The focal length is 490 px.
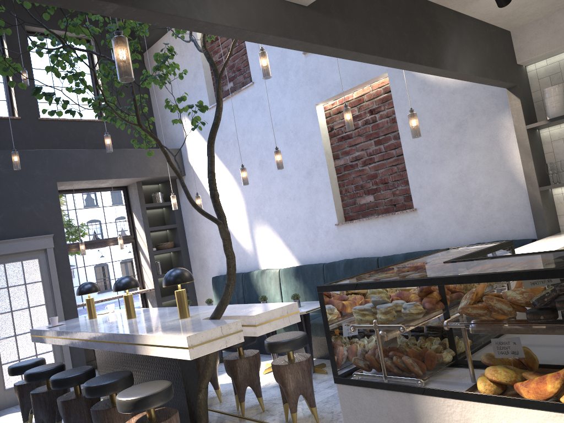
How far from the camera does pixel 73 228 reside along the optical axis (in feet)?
26.7

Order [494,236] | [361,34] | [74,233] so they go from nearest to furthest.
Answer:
[361,34], [494,236], [74,233]

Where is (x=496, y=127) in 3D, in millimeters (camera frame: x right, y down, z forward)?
(2081, -860, 4738)

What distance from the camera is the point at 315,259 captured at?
670 centimetres

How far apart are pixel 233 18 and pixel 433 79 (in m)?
3.55

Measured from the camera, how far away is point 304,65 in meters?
6.48

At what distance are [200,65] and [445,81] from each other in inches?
178

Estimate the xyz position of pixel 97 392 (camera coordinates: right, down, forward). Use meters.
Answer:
(-1.36, 1.30, 3.60)

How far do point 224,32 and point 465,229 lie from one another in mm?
3733

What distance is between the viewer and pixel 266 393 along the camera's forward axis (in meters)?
5.07

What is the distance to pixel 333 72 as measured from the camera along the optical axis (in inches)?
242

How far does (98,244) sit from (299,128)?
4.14m

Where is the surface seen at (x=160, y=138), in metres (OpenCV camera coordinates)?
(-2.33, -1.49, 9.39)

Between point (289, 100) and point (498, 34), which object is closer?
point (498, 34)

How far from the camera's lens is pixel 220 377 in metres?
6.07

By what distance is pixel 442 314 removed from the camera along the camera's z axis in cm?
180

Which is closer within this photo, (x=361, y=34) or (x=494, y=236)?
(x=361, y=34)

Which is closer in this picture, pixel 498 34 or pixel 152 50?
pixel 498 34

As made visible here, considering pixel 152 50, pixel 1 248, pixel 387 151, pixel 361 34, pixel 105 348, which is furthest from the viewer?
pixel 152 50

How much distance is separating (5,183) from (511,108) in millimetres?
6467

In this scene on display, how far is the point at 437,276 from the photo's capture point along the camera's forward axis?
1815 mm

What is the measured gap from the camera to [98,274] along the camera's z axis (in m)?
8.30

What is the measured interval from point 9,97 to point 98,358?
5030mm
